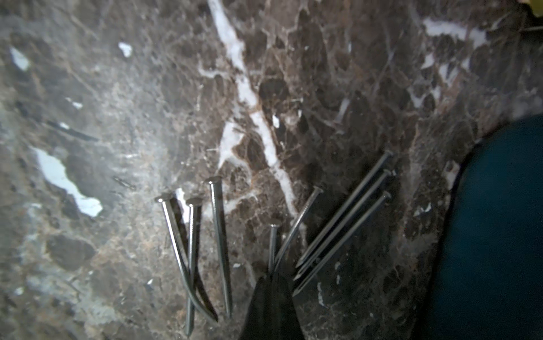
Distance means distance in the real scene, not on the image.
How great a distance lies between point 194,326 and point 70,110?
109mm

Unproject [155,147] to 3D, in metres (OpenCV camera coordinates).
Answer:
(-0.047, -0.010, 0.080)

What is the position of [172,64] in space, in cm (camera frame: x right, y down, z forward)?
(-3.8, -4.0, 7.4)

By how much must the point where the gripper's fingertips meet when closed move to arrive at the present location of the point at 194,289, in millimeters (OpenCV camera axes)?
(-39, 4, 2)

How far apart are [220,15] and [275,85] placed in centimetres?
3.2

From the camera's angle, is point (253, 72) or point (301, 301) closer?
point (253, 72)

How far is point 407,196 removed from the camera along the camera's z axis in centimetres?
11.1

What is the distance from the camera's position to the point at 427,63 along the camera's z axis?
0.310ft

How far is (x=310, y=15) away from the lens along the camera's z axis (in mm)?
80

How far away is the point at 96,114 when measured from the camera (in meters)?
0.07

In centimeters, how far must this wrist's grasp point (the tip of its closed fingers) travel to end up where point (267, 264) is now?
0.9

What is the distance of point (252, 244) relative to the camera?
3.86 inches

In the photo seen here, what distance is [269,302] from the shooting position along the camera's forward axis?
7.7 centimetres

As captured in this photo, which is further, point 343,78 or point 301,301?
point 301,301

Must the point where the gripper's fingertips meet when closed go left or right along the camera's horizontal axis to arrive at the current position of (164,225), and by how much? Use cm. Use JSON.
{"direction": "left", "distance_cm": 4.9}

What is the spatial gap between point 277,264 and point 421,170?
95mm

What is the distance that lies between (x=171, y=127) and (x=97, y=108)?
0.03m

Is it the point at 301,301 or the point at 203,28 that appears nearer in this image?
the point at 203,28

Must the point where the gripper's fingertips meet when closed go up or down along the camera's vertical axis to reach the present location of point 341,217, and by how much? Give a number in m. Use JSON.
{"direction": "up", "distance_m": 0.028}

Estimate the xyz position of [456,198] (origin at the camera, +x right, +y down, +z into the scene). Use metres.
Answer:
(0.109, 0.013, 0.110)

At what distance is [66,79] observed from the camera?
0.227ft

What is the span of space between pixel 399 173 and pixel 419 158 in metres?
0.01

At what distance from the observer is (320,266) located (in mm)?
110

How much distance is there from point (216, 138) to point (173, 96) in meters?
0.02

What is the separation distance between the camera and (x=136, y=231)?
86 mm
